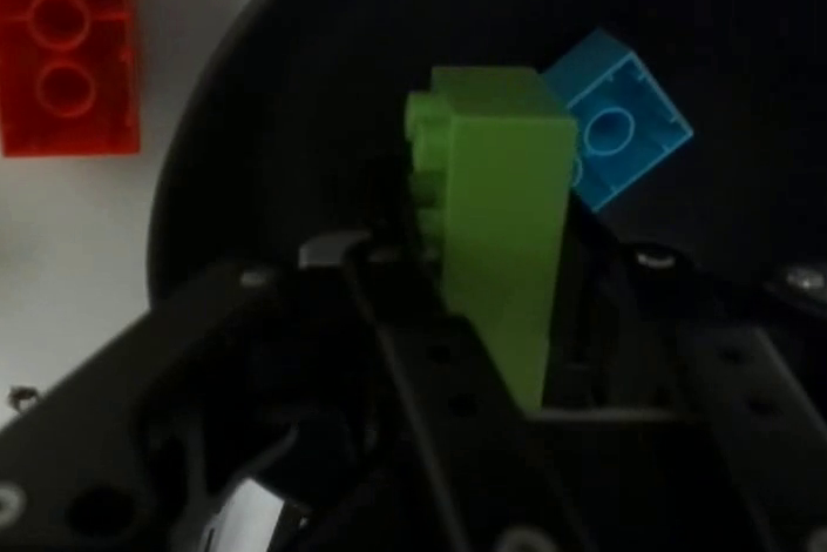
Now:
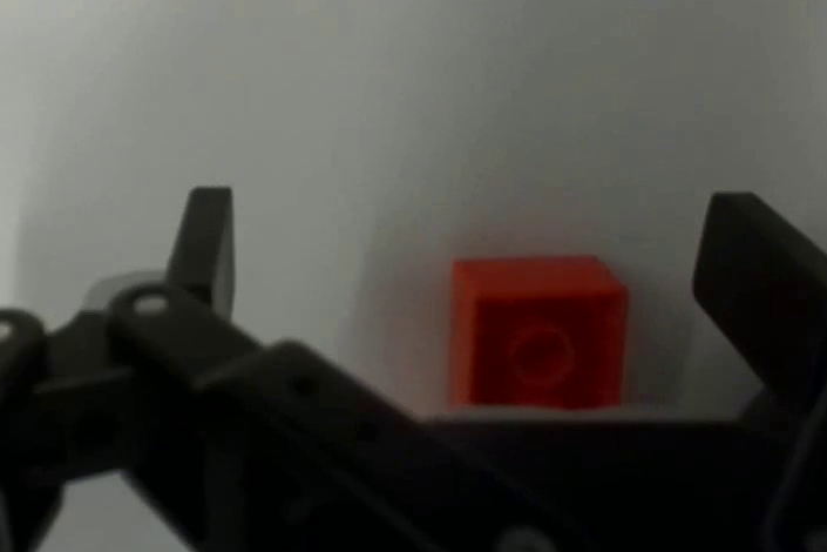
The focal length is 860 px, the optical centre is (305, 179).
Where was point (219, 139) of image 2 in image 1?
out of view
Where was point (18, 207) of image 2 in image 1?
out of view
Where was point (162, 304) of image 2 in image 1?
on the gripper
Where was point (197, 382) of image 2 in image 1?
on the gripper
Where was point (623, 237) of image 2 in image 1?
out of view
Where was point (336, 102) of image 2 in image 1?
out of view
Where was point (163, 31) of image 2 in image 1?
out of view
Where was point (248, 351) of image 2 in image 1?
on the gripper
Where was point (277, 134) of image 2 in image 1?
out of view
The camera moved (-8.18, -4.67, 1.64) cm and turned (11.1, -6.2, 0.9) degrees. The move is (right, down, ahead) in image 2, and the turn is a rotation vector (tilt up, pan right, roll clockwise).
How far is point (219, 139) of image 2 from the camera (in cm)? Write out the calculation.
Same point in image 1: out of view, so can't triangulate
Estimated depth ≈ 18.1 cm
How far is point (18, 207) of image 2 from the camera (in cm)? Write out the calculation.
Same point in image 1: out of view, so can't triangulate
Estimated depth ≈ 18.5 cm
